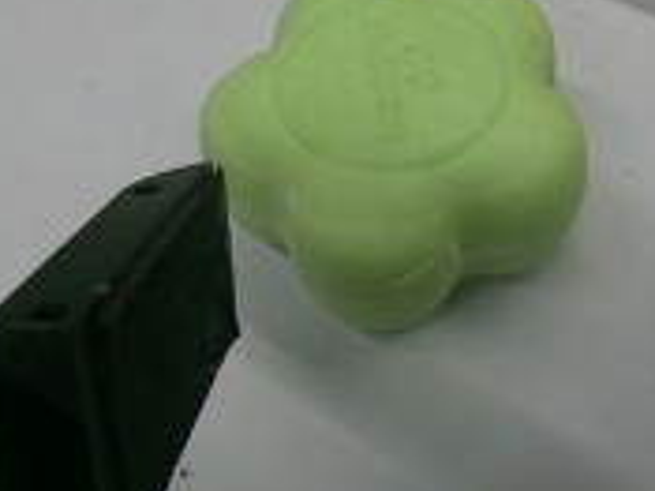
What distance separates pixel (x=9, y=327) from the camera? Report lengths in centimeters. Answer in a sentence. Pixel (x=9, y=327) is at a depth of 6.9 cm.
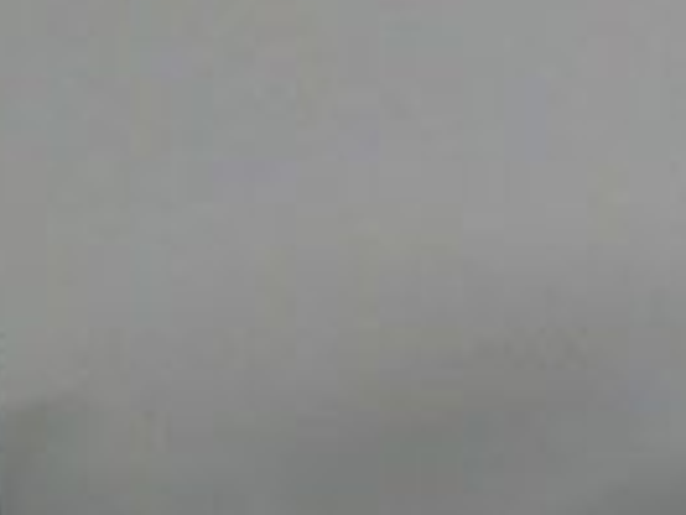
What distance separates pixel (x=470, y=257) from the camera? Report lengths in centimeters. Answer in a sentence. Pixel (x=470, y=257) is at a depth of 16.7 cm.
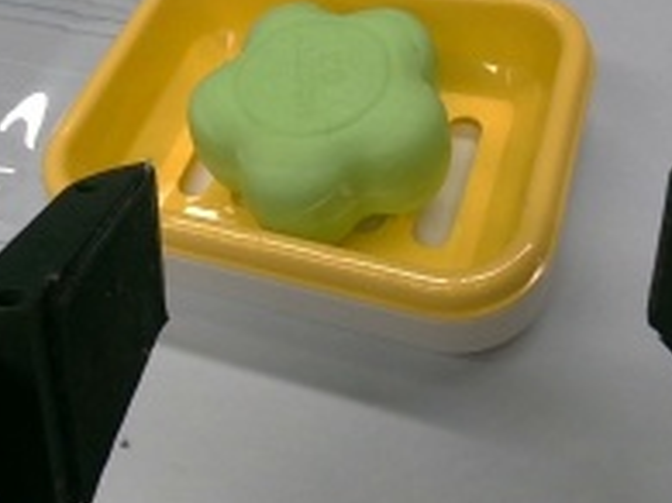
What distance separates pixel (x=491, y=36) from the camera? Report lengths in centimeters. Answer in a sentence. Pixel (x=491, y=36) is at a depth of 20.0 cm.
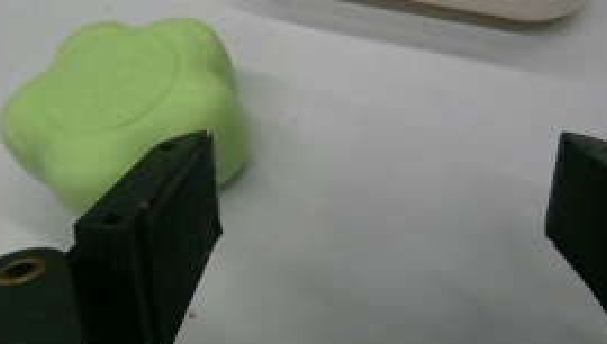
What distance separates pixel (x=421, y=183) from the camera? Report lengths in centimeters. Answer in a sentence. Pixel (x=421, y=183) is at a depth of 14.0 cm.
